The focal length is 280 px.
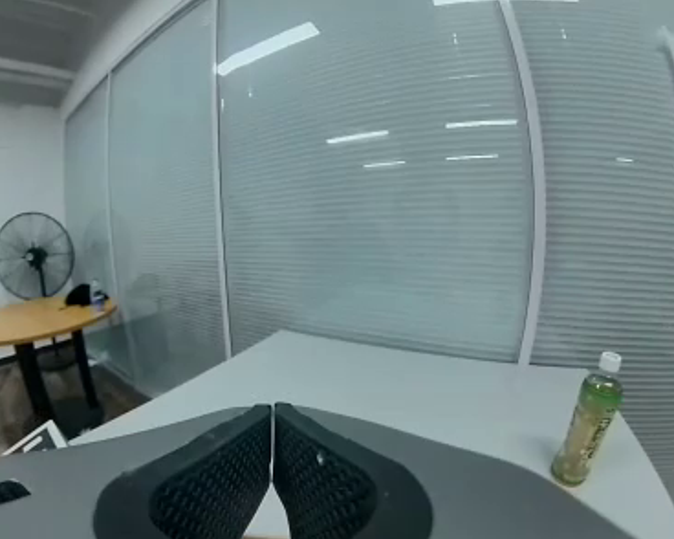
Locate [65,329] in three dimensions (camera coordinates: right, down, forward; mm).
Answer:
(-1177, 272, 831)

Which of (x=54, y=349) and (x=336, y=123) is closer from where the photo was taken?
(x=336, y=123)

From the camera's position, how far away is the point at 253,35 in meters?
0.893

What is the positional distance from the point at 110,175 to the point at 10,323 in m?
1.105

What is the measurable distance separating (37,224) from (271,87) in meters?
2.327

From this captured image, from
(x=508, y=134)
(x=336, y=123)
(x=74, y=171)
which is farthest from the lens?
(x=74, y=171)

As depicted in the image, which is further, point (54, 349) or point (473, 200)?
point (54, 349)

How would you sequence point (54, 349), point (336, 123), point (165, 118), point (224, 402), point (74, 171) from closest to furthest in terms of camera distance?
point (224, 402) < point (336, 123) < point (165, 118) < point (74, 171) < point (54, 349)

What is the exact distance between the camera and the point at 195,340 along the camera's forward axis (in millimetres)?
1219

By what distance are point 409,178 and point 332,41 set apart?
0.548 m

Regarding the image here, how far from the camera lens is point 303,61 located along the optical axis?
85.1 centimetres

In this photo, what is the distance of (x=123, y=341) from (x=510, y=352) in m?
2.159

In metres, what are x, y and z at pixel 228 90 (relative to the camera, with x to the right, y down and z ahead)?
(-0.414, -0.750, 0.968)

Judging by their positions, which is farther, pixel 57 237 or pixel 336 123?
pixel 57 237

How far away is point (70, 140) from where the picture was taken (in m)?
1.584

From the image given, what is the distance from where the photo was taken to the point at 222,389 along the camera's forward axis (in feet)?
1.957

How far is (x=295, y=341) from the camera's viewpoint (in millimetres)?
909

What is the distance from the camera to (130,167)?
1.256 metres

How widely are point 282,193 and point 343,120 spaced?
12.60 inches

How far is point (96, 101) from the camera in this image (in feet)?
4.466

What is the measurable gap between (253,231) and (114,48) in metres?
1.869

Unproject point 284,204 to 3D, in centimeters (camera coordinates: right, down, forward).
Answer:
(-17.9, -23.2, 95.6)

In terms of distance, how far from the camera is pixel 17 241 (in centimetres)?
131.0
